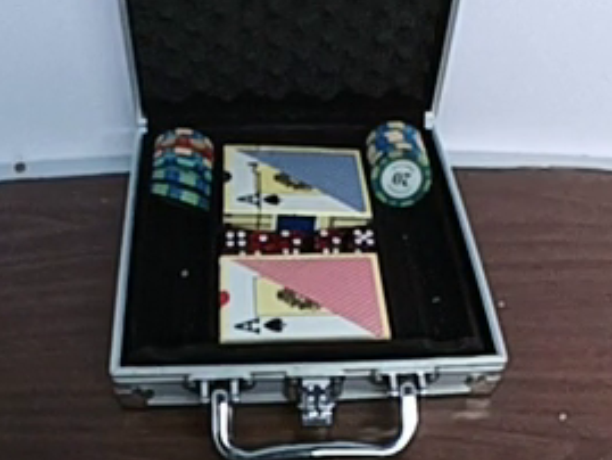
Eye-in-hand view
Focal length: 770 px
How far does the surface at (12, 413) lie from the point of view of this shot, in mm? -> Approximately 386 mm.
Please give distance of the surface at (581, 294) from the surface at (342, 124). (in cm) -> The distance is about 19.6 cm.
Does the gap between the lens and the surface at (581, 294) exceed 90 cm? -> no
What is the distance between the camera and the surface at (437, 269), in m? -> Looks like 0.448 m.
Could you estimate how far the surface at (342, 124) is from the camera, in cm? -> It's 52.5 cm away.
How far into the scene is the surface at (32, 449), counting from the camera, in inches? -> Depth: 14.6 in.
